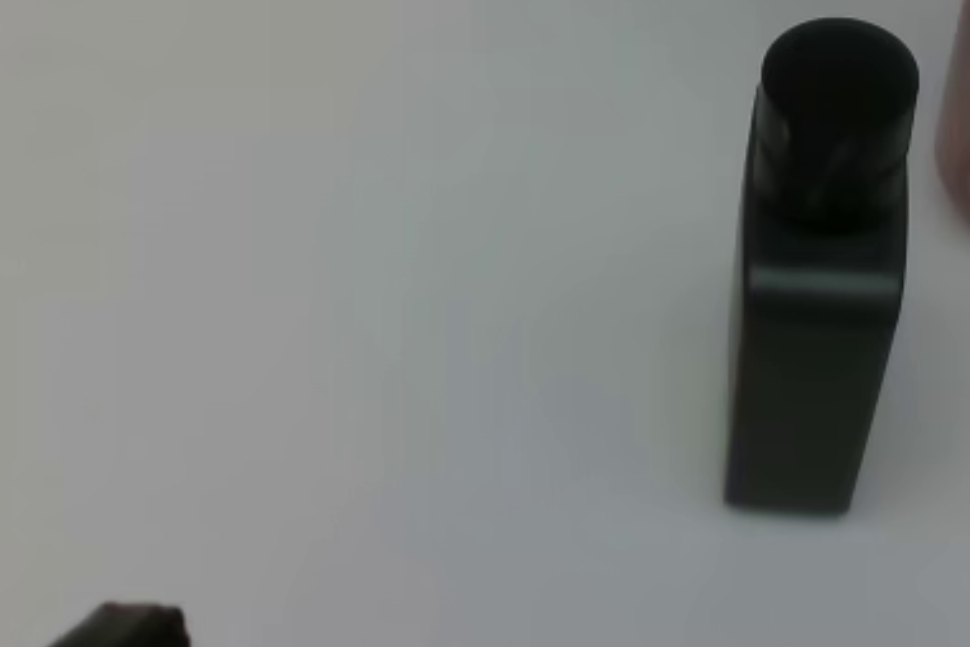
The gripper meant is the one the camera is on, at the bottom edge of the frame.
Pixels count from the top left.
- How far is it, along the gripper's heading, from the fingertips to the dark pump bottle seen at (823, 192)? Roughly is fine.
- 0.19 meters
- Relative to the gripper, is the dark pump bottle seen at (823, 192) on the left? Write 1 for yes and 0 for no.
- 0
